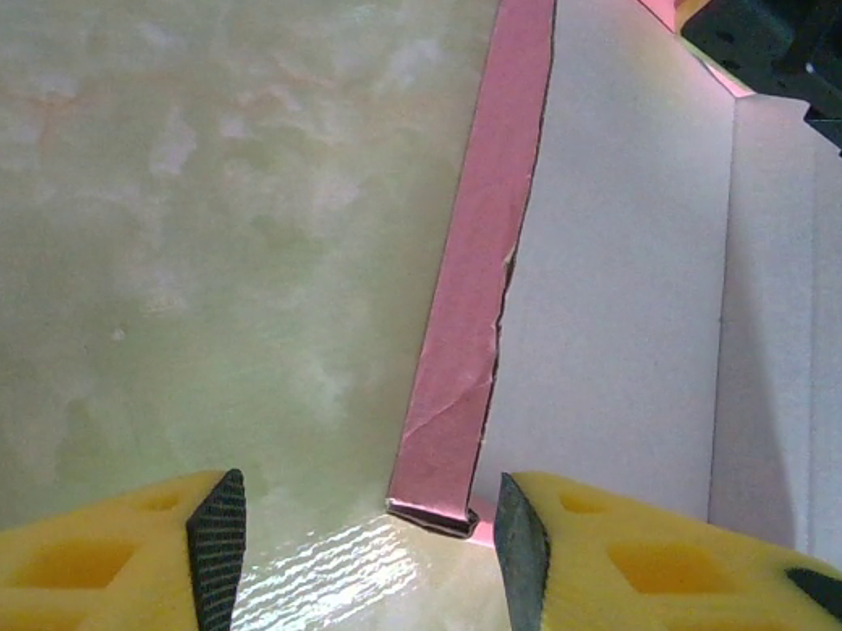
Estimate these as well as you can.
sideways offset the pink strip @ (429, 491) vs gripper
Give it in inches. Use signs: + is left.
Answer: -0.5
Looking at the wrist camera feed, what's the up/down separation between the pink strip @ (429, 491) and the gripper's pointing line (inches)? Count up as positive.
Answer: -1.6
What advance is still needed to bring the fingertips level with the pink strip @ (429, 491) (inches)?
Answer: 1.2
